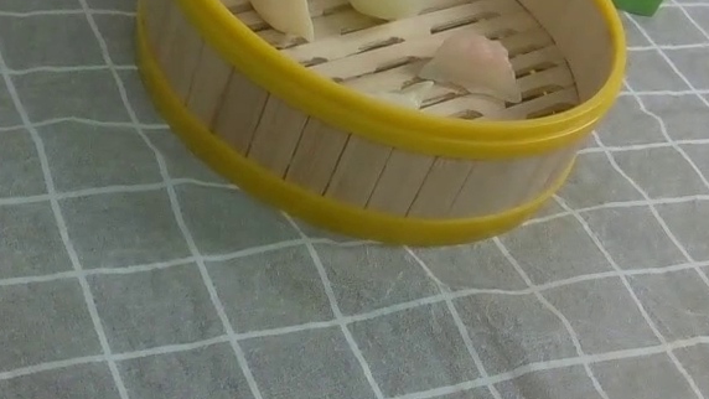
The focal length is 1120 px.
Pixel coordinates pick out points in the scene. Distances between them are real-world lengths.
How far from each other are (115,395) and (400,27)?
248 millimetres

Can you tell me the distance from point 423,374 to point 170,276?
0.355 ft

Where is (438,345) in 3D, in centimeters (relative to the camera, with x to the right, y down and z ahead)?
(3.4, 6.0, 46.3)

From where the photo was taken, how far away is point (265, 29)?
1.683 ft

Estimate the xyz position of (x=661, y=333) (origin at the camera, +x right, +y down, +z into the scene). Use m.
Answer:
(0.139, 0.062, 0.523)

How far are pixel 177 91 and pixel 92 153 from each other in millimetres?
47

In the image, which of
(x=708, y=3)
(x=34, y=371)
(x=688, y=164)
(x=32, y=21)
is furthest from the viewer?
(x=708, y=3)

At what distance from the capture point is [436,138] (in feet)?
1.46

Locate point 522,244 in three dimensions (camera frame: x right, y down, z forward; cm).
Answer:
(7.8, 2.1, 53.0)

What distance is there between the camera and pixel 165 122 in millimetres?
493

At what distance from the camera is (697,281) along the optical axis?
56.1cm

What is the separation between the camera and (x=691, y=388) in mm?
507

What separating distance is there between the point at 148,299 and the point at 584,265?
220mm

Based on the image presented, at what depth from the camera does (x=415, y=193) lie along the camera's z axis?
1.521 ft

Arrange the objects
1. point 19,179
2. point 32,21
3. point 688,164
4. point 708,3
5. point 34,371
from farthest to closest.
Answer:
point 708,3 → point 688,164 → point 32,21 → point 19,179 → point 34,371

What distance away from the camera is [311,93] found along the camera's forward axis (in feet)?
1.42

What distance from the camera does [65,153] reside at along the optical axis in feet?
1.49

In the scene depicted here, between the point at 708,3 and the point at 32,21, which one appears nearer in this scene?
the point at 32,21

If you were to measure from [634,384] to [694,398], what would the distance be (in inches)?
1.25

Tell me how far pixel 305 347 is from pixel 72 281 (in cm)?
9.3

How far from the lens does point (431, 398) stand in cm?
44.1

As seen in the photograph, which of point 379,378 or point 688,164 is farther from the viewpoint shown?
point 688,164

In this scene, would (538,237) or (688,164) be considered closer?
(538,237)
